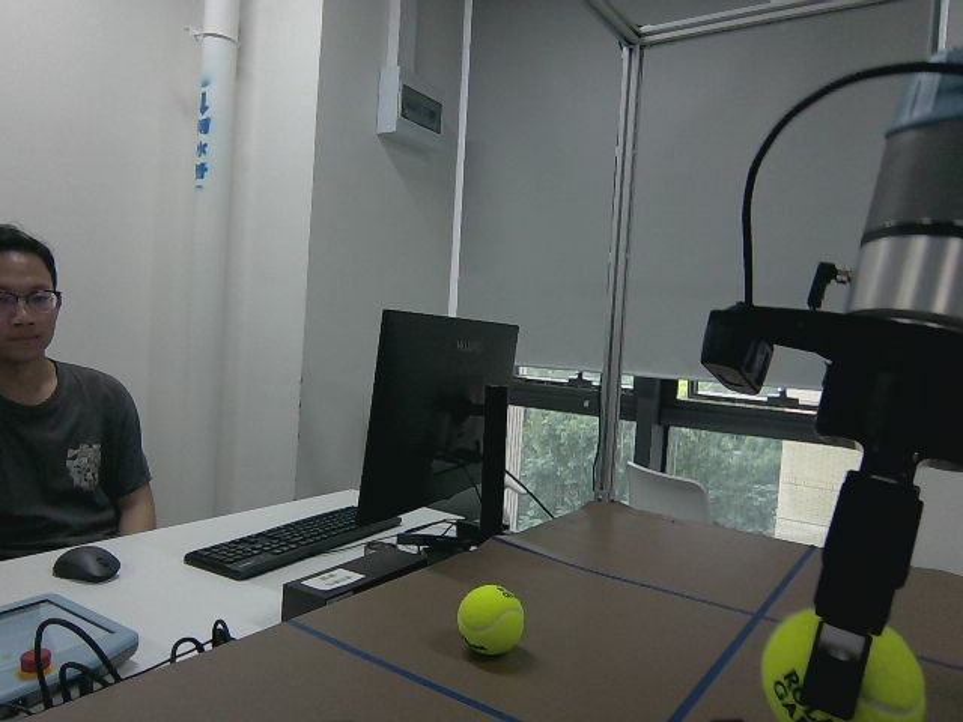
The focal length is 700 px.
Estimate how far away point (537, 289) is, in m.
2.847
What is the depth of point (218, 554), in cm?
120.6
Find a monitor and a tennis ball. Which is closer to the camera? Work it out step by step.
Monitor: at (437, 364), depth ≈ 115.5 cm
Tennis ball: at (489, 609), depth ≈ 69.9 cm
Depths: 69.9 < 115.5
Closer to the camera: tennis ball
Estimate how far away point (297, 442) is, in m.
2.405
